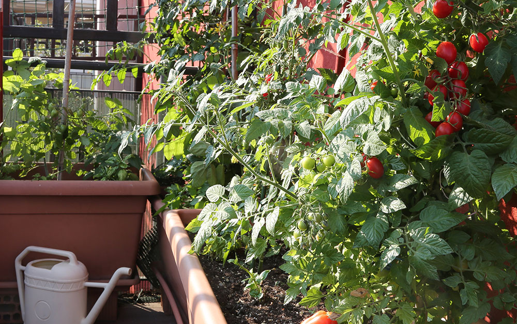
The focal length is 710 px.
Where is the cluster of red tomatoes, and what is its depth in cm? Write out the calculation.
Location: (449, 90)
Opposite edges: (441, 0), (450, 133)
Apparent span = sqrt((450 - 441)^2 + (133 - 0)^2) = 133 px
Physical span: about 23.3 cm
Distance from the camera = focal length * physical span / apparent span = 710 * 23.3 / 133 = 124.4 cm
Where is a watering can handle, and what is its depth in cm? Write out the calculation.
Location: (23, 268)
Opposite edges: (18, 294), (54, 248)
Apparent span = sqrt((54 - 18)^2 + (294 - 248)^2) = 58 px
Physical span: about 18.8 cm
Distance from the camera = focal length * physical span / apparent span = 710 * 18.8 / 58 = 230.1 cm
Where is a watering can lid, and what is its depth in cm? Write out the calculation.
Location: (56, 270)
Opposite edges: (25, 268), (87, 272)
Apparent span = sqrt((87 - 25)^2 + (272 - 268)^2) = 62 px
Physical span: about 19.5 cm
Distance from the camera = focal length * physical span / apparent span = 710 * 19.5 / 62 = 223.3 cm
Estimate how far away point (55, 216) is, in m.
2.334
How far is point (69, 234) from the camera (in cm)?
236.2
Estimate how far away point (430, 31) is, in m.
1.258
